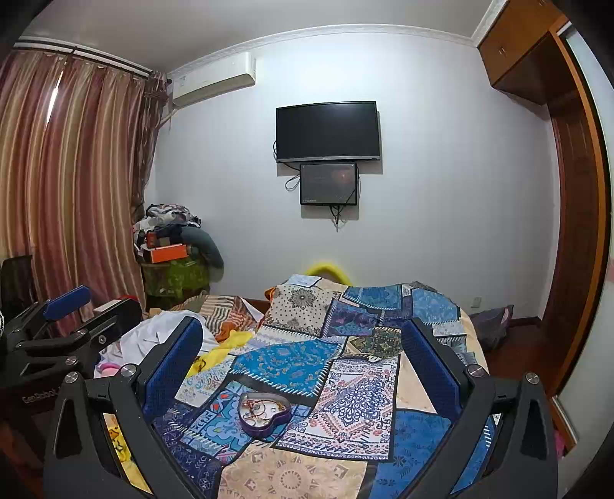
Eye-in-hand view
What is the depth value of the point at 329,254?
5.7 ft
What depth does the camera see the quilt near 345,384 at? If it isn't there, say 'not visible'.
1.5 ft
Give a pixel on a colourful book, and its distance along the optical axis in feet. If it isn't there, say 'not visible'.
not visible
